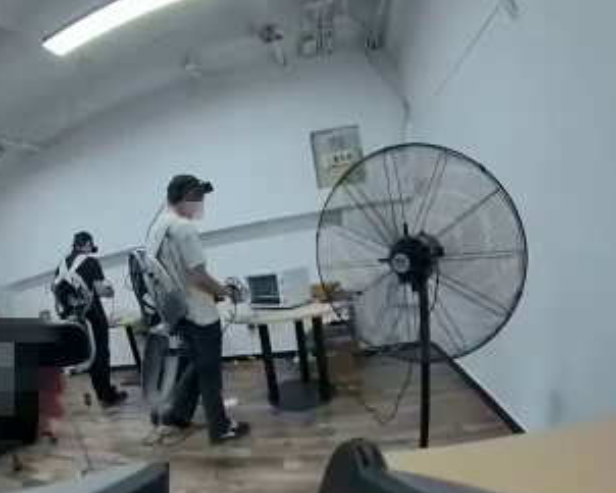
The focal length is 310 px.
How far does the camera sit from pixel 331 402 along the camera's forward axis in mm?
2085

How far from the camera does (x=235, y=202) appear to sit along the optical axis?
315.1 centimetres

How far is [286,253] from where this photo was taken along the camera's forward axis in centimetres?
319.6

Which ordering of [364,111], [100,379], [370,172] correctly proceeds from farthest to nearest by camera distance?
1. [364,111]
2. [100,379]
3. [370,172]

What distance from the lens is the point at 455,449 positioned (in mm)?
455

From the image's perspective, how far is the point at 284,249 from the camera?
3.196 metres

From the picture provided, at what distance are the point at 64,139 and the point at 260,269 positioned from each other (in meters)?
2.982

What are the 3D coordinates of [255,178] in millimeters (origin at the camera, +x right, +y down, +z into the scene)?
(-513, -701, 3140)

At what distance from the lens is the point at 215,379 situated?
64.48 inches

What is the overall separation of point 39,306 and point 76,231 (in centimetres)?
134.0

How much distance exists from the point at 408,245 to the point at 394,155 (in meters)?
0.321

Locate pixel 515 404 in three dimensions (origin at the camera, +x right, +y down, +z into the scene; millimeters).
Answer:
(1229, 831, 1471)

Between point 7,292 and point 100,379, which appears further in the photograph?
point 7,292

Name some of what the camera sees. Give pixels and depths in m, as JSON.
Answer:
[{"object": "big standing fan", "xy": [421, 251], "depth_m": 1.113}]

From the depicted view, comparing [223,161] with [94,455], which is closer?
[94,455]

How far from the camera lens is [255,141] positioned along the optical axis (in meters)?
3.142

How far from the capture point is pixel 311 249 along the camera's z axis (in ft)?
10.435

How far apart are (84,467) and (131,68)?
364.3cm
